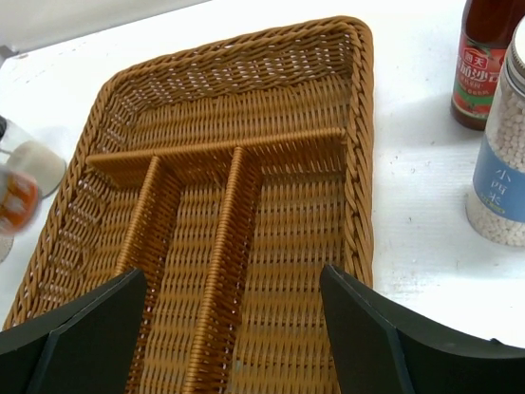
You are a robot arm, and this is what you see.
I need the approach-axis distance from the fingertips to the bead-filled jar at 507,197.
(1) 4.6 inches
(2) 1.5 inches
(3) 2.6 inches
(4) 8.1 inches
3
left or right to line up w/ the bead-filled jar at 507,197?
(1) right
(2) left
1
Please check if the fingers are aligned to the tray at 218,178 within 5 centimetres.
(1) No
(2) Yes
1
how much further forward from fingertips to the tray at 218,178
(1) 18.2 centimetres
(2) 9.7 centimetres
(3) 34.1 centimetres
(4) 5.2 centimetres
1
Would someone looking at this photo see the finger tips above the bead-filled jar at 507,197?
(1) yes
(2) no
2
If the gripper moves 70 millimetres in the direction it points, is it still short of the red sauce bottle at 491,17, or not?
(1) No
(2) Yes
2
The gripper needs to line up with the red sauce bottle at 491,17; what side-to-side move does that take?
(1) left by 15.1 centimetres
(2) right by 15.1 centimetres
2
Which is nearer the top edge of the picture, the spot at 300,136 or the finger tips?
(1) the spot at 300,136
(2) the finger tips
1
